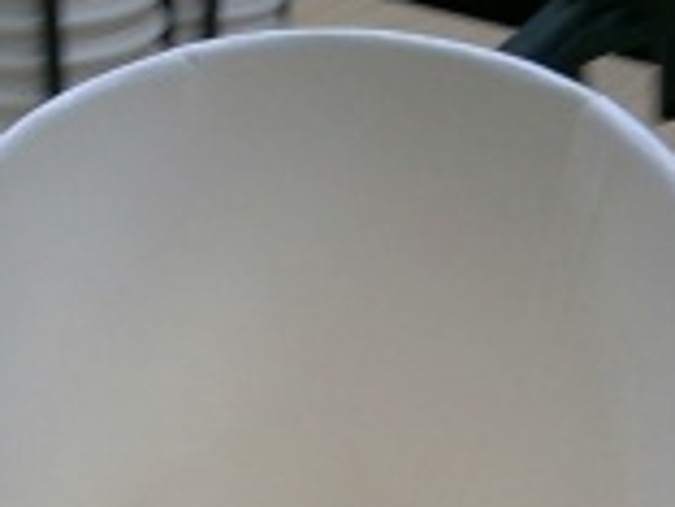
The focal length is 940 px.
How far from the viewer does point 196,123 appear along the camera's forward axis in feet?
0.327

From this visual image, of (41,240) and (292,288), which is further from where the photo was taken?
(292,288)

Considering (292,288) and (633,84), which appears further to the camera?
(633,84)

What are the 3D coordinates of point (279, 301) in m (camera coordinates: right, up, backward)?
(-0.008, -0.006, -0.116)

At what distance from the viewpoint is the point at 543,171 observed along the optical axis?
0.317 ft

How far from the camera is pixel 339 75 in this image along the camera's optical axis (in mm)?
101

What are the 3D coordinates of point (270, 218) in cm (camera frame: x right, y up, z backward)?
(-0.8, 0.4, -10.8)

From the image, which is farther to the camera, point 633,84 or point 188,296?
point 633,84

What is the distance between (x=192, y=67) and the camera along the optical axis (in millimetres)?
99

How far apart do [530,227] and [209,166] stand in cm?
3.4

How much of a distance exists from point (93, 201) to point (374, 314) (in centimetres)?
3.9

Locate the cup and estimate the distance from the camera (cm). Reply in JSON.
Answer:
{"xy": [318, 461], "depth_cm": 13.9}

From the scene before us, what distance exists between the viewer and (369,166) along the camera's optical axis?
0.105 m

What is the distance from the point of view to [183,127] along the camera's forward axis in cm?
9.9

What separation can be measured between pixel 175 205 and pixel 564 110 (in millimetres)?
40

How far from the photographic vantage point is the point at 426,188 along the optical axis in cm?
10.4

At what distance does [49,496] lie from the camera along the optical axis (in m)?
0.107
